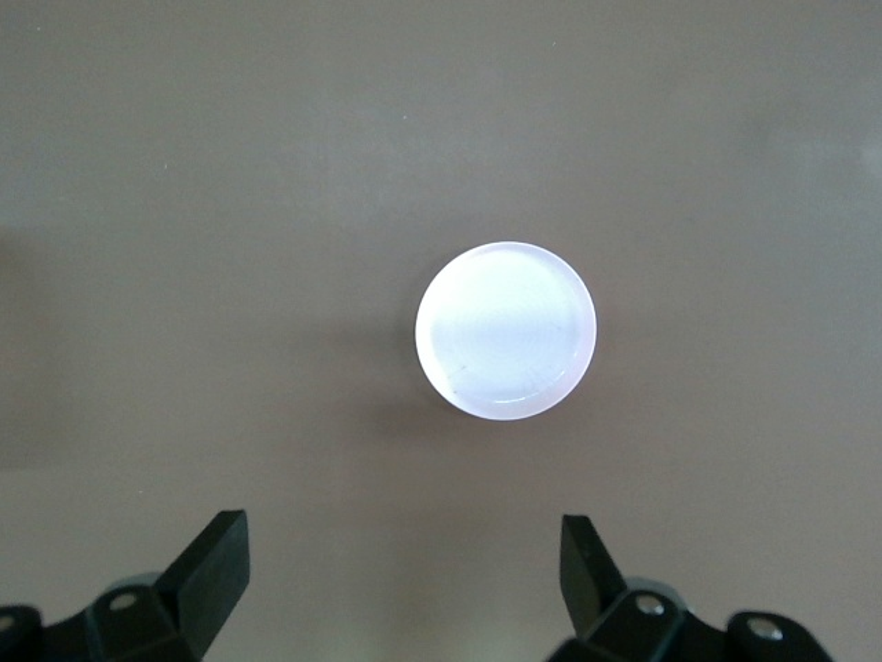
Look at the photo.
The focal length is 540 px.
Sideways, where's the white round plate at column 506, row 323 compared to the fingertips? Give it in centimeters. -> About 7.9 cm right, I think.
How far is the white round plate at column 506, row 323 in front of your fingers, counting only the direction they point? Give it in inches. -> 15.5 in ahead.
